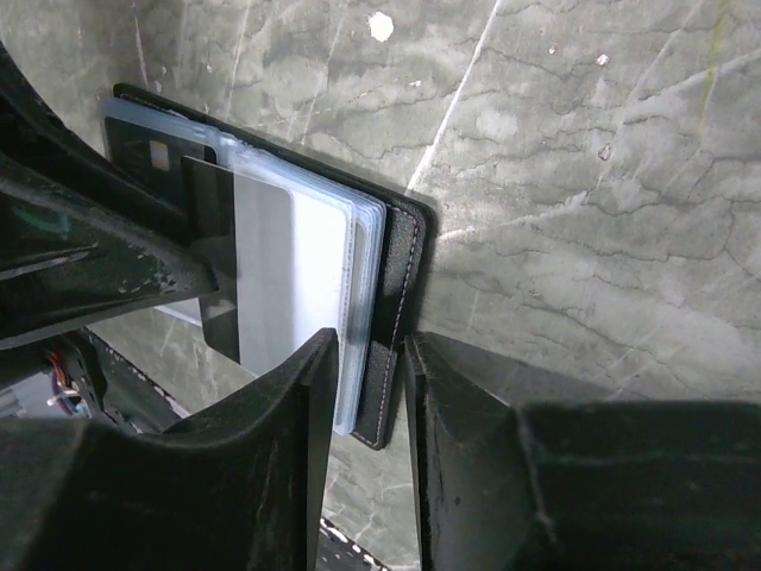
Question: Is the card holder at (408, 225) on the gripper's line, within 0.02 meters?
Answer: No.

